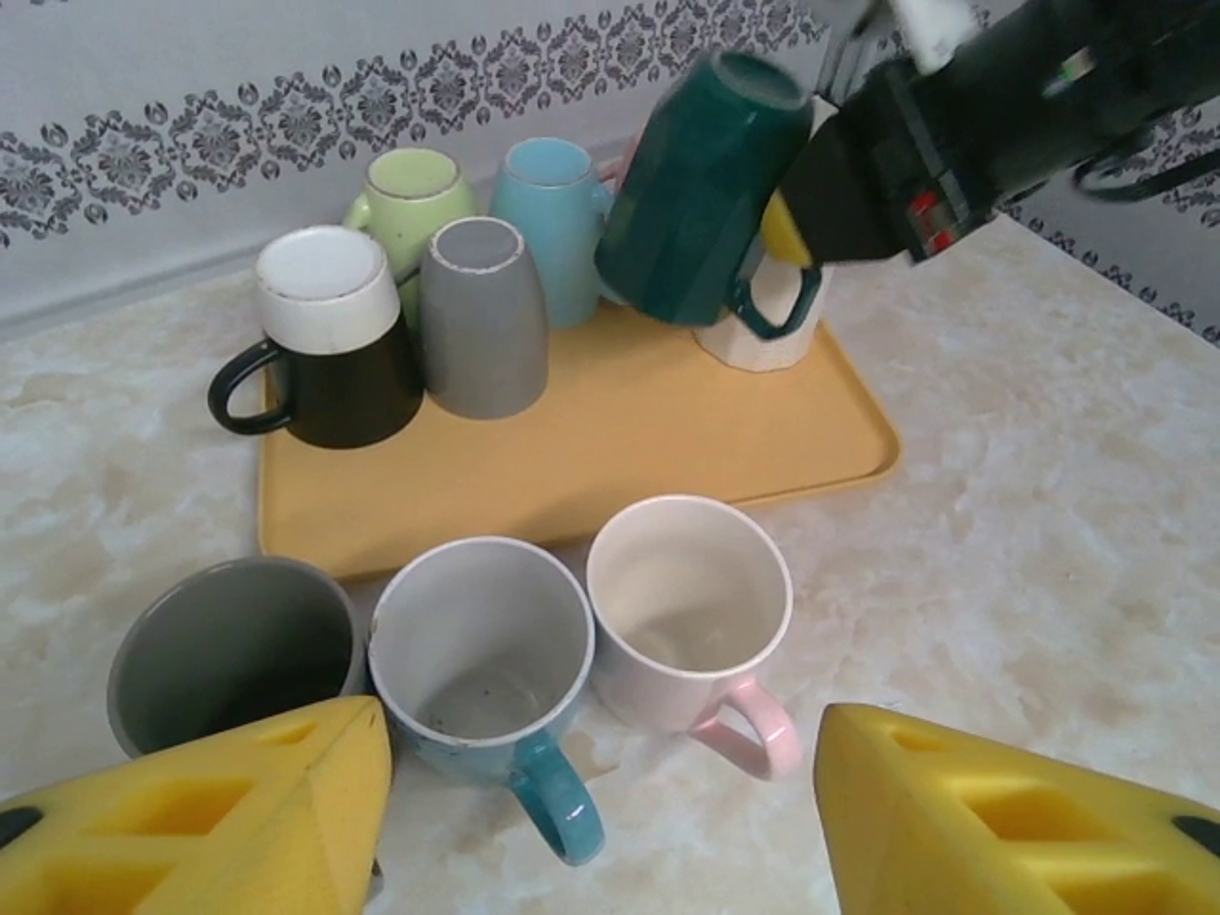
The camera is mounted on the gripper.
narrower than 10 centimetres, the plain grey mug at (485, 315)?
yep
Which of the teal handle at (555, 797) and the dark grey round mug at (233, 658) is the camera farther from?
Farther: the dark grey round mug
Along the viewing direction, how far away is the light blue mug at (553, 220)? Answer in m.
It's about 0.461 metres away.
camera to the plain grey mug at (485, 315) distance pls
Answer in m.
Looks like 0.413 metres.
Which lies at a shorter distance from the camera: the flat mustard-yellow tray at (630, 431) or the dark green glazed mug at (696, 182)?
The dark green glazed mug is closest.
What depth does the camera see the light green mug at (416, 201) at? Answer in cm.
43.3 centimetres or so.
